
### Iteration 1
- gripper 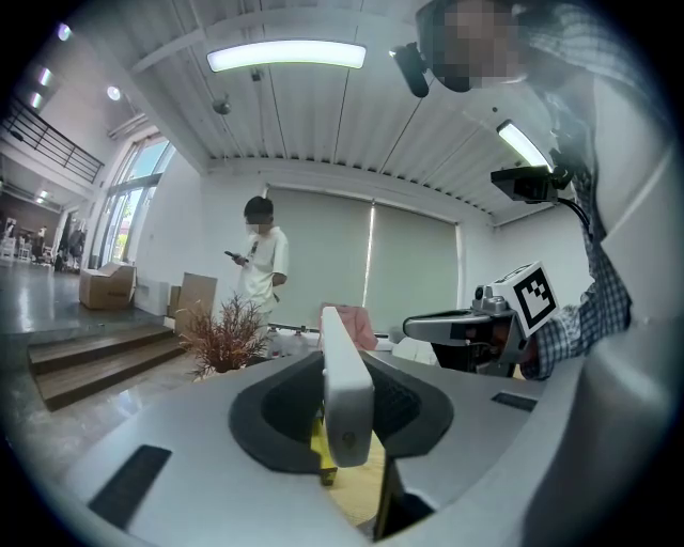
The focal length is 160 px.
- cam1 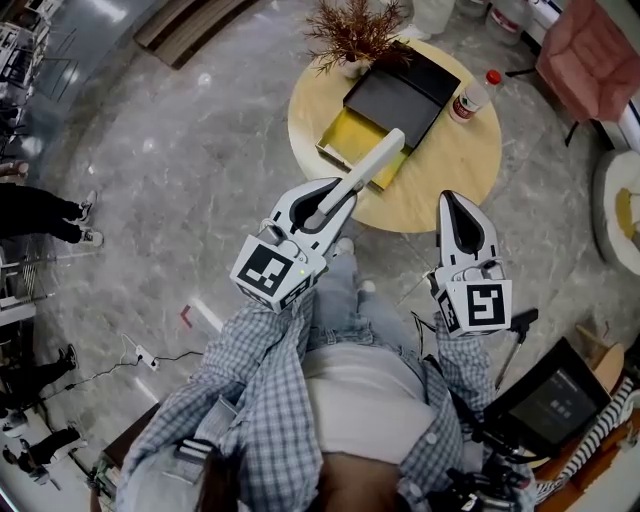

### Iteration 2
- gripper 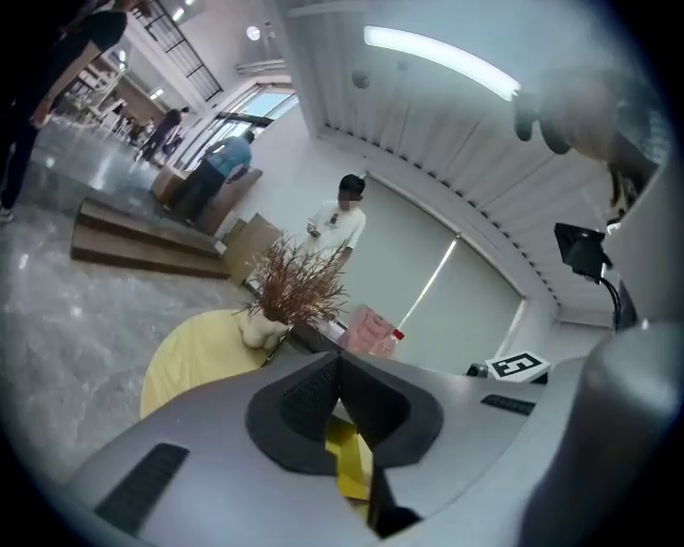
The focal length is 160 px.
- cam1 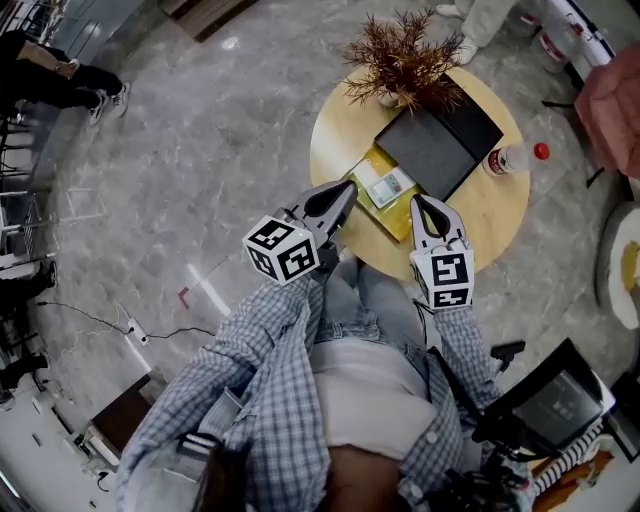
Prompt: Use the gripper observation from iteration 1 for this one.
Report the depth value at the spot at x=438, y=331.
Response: 0.15 metres.

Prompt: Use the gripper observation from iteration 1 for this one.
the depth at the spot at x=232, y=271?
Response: Estimated at 1.97 metres.

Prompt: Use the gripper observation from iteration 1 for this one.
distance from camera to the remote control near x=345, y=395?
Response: Somewhere near 0.07 metres.

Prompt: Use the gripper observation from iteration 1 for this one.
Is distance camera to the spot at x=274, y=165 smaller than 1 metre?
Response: No

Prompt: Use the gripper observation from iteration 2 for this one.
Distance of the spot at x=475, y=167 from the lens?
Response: 1.32 metres from the camera.

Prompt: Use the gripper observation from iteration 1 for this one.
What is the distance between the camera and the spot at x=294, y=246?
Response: That's 2.28 metres.

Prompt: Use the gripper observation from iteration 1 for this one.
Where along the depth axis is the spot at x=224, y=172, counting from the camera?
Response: I'd estimate 2.01 metres.

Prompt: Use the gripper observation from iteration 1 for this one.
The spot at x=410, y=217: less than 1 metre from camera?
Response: No

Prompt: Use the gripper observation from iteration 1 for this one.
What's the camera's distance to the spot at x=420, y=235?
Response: The camera is 2.52 metres from the spot at x=420, y=235.

